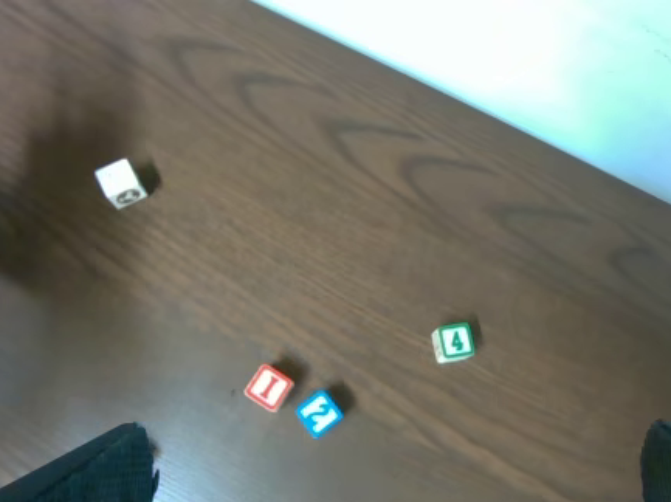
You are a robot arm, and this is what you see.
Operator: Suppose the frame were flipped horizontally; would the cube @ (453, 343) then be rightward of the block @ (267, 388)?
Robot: no
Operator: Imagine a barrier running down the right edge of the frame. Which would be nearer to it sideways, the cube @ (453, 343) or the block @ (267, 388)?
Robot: the cube
